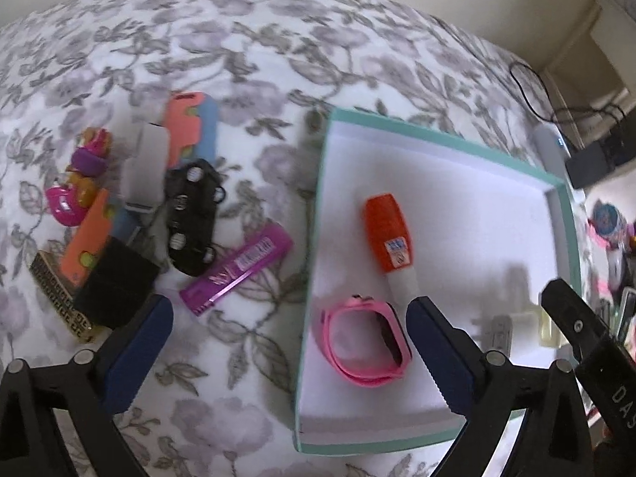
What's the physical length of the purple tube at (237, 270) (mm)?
approx. 80 mm
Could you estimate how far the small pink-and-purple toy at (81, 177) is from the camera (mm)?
approx. 167 mm
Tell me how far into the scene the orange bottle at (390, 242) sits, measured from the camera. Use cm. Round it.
approx. 17 cm
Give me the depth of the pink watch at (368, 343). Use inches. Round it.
approx. 7 in
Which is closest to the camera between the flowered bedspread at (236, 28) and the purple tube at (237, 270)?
the purple tube
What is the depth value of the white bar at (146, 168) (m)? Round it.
approx. 0.15 m
